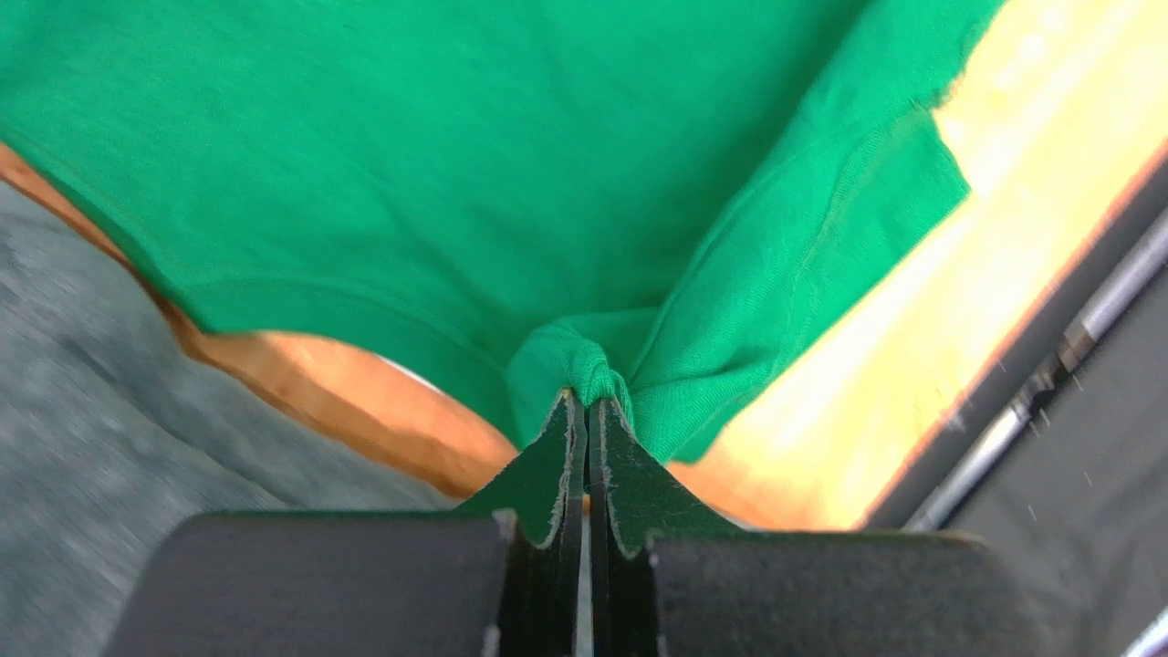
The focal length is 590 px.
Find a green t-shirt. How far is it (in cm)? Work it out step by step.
Pixel: (549, 194)
Edge pixels: (104, 229), (928, 229)
Apparent span = 928 - 104 = 824 px
Real span ~ 33.1 cm
Depth = focal length * real span / apparent span = 590 * 33.1 / 824 = 23.7 cm
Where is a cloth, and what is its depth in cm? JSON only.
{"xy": [143, 443], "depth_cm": 17.3}
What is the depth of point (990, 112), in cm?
24.0
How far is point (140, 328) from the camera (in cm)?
20.3
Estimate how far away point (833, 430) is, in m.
0.266
